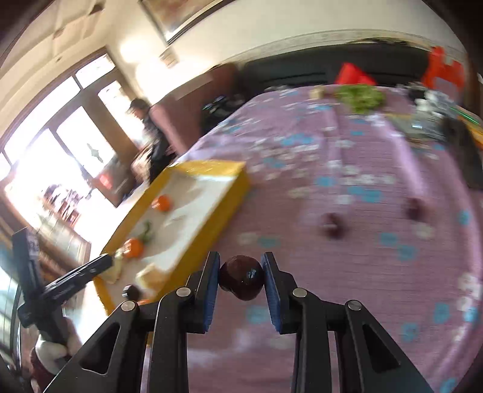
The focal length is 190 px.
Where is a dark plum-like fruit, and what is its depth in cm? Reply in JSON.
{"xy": [241, 280], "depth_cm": 9.9}
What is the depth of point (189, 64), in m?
1.709
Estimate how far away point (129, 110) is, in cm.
139.5
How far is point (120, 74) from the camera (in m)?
2.091
